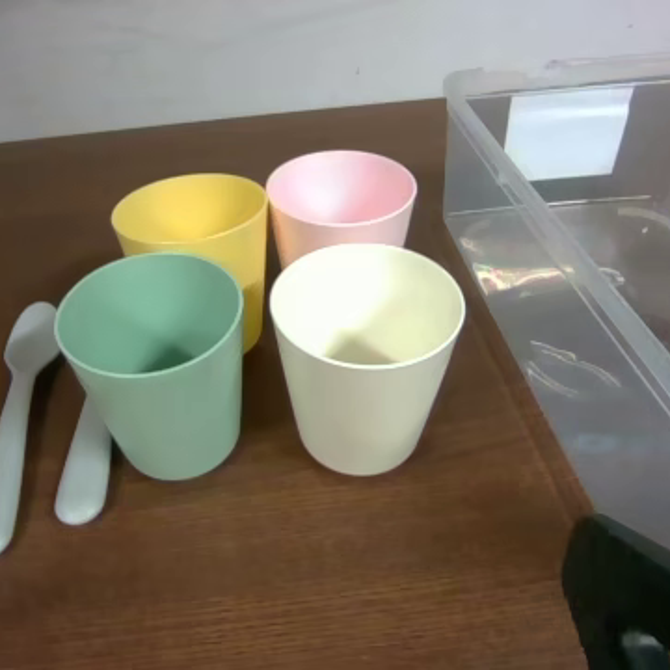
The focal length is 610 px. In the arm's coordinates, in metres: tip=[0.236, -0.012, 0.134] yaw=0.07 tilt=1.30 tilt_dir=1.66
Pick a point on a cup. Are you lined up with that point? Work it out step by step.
Cup: at (151, 315)
Spot straight below the gripper: below the image
Error right in the image: about -0.066 m
Error up in the image: about 0.166 m
Image right, in the arm's axes = (cos(yaw), sin(yaw)) = (cos(0.07), sin(0.07)) = (0.998, 0.070)
Image up, in the arm's axes = (-sin(yaw), cos(yaw)) = (-0.070, 0.998)
Move = error right * image right + error up * image up = -0.066 * (0.998, 0.070) + 0.166 * (-0.070, 0.998) = (-0.077, 0.161) m
New position = tip + move = (0.236, -0.012) + (-0.077, 0.161) = (0.159, 0.149) m
Length of the move = sqrt((-0.077)^2 + 0.161^2) = 0.178 m
Lined up (within 0.02 m)? 0.178 >= 0.02, so no
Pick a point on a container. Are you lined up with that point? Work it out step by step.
Container: at (659, 201)
Spot straight below the gripper: below the image
Error right in the image: about 0.260 m
Error up in the image: about 0.337 m
Image right, in the arm's axes = (cos(yaw), sin(yaw)) = (cos(0.07), sin(0.07)) = (0.998, 0.070)
Image up, in the arm's axes = (-sin(yaw), cos(yaw)) = (-0.070, 0.998)
Move = error right * image right + error up * image up = 0.260 * (0.998, 0.070) + 0.337 * (-0.070, 0.998) = (0.236, 0.355) m
New position = tip + move = (0.236, -0.012) + (0.236, 0.355) = (0.472, 0.343) m
Length of the move = sqrt(0.236^2 + 0.355^2) = 0.426 m
Lined up (within 0.02 m)? 0.426 >= 0.02, so no
